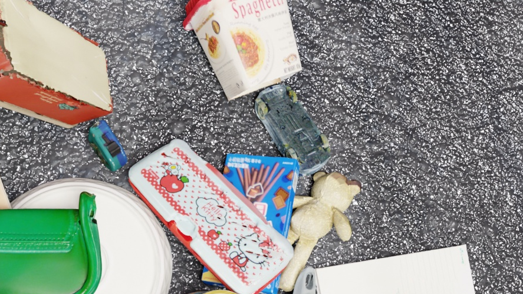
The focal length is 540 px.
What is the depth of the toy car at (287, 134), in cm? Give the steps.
Endpoints: (265, 88), (320, 168)
True size ≈ 12.0 cm
Apparent size = sqrt((320 - 265)^2 + (168 - 88)^2) = 97 px
Depth = focal length * true size / apparent size = 540 * 12.0 / 97 = 66.8 cm
